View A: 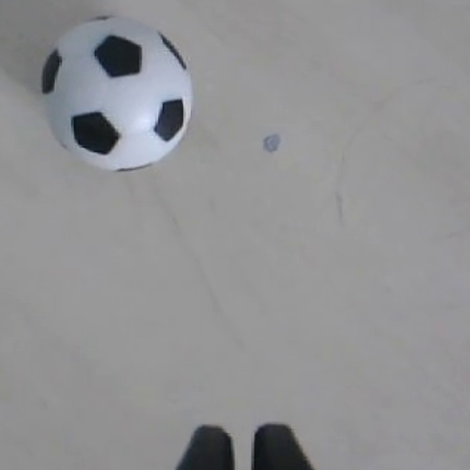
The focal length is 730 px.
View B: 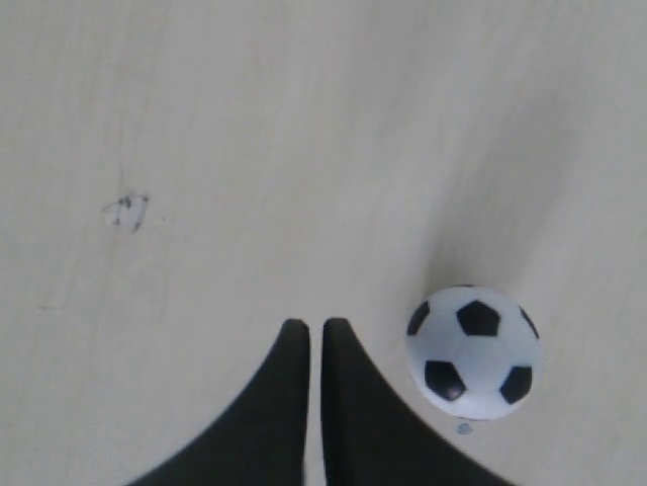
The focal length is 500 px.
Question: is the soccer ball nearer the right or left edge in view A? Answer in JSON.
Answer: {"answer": "left"}

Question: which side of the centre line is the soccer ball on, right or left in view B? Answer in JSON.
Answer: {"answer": "right"}

